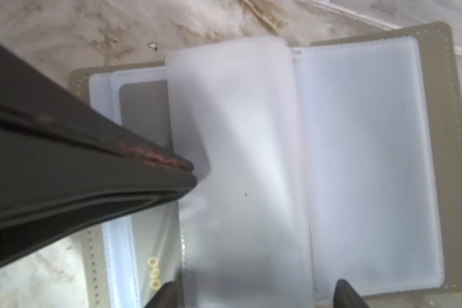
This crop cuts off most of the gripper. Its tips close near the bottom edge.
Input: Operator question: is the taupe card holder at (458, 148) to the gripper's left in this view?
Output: Nope
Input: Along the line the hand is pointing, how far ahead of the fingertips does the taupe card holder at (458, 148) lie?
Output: 1.6 in
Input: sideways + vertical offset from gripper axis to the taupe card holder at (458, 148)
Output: Right: 3.6 in, up: 1.5 in
